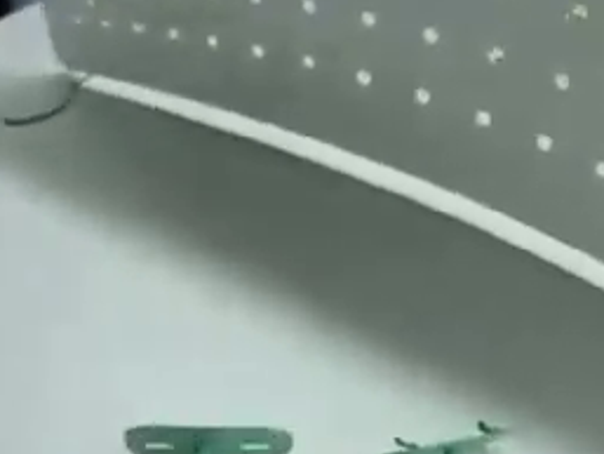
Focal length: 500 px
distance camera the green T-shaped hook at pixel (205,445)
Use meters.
about 0.119 m
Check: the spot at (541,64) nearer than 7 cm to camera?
no
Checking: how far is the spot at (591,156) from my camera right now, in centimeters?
about 16.5 cm
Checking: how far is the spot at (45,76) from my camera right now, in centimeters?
about 31.5 cm
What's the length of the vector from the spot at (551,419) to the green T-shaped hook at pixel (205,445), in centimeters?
about 11.4 cm
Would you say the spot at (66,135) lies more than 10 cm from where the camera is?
yes
